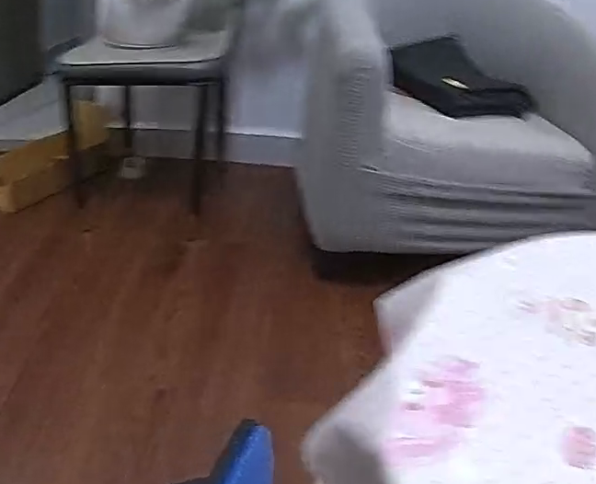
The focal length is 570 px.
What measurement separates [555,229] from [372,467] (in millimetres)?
1055

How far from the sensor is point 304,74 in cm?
163.1

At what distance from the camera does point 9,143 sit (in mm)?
1907

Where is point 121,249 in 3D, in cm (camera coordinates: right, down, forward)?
(-43.0, 1.3, 132.6)

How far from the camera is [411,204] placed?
1091 mm

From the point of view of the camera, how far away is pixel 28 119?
209.8 cm

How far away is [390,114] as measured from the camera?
1.118 m

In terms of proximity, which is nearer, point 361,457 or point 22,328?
point 361,457

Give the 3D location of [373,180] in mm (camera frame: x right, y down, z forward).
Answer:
(142, -116, 1063)

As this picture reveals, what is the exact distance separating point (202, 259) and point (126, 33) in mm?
572

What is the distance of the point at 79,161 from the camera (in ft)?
4.371

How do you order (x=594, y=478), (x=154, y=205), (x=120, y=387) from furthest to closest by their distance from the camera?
(x=154, y=205) > (x=120, y=387) > (x=594, y=478)

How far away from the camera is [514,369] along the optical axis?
11.15 inches

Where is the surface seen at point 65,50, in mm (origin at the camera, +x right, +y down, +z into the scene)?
(-1318, -1039, 2803)

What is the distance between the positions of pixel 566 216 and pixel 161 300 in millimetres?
888

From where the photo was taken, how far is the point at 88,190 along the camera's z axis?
158.0cm

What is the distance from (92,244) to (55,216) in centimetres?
20.1

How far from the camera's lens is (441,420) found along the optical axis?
0.824ft

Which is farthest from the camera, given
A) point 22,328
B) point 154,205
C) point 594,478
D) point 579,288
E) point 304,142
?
point 154,205

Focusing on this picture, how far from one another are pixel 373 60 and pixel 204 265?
607 millimetres

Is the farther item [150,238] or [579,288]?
[150,238]

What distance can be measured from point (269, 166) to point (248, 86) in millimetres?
259

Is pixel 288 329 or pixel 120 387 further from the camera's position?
pixel 288 329
